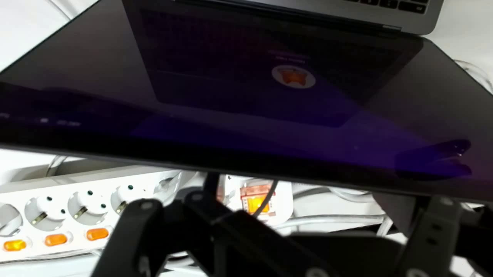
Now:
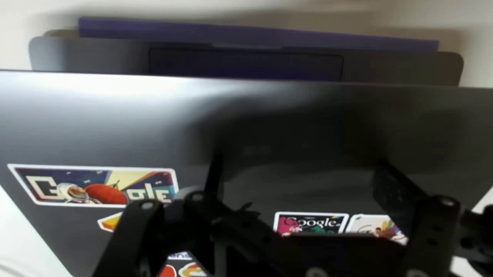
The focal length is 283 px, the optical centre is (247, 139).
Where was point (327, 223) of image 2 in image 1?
out of view
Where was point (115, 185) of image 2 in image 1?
out of view
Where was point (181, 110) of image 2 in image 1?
out of view
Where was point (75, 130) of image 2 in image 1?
out of view
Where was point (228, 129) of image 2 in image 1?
out of view
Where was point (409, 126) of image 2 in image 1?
out of view
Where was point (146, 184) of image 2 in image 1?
out of view
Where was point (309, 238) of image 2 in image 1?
on the gripper
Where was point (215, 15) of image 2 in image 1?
out of view
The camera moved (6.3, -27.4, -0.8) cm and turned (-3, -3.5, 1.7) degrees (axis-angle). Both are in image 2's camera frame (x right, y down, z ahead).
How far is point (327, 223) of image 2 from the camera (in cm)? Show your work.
Same point in image 1: out of view, so can't triangulate
Depth ≈ 18.4 cm
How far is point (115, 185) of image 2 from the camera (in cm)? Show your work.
Same point in image 1: out of view, so can't triangulate
Depth ≈ 16.4 cm
